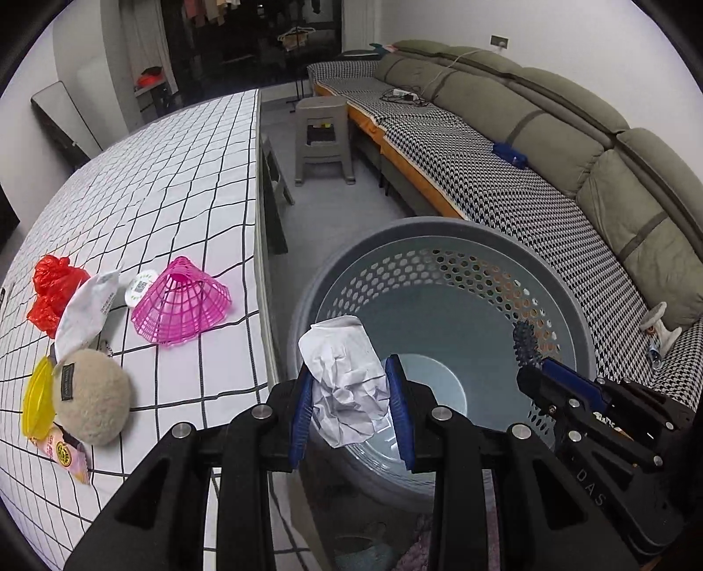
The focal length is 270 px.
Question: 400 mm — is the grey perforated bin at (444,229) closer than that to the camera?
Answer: Yes

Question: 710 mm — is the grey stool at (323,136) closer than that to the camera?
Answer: No

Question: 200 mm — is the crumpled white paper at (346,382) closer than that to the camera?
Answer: Yes

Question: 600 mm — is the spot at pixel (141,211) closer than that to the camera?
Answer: Yes

